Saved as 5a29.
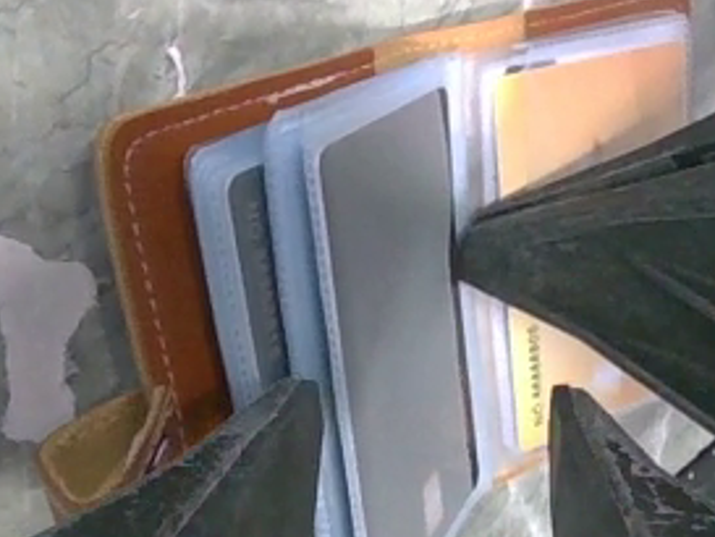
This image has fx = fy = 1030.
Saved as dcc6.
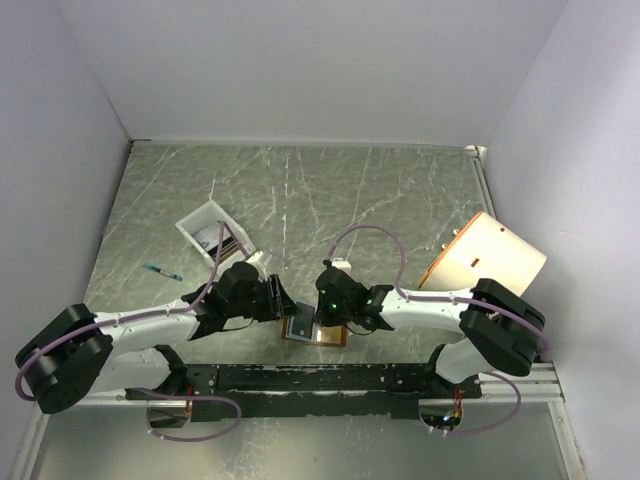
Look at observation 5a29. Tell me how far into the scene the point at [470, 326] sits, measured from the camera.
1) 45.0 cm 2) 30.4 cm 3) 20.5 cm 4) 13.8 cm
3)
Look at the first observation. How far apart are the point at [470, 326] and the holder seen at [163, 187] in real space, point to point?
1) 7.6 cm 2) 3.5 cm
1)
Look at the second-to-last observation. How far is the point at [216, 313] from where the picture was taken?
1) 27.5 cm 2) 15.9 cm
2)
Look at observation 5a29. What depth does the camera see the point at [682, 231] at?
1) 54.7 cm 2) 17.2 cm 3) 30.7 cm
2)
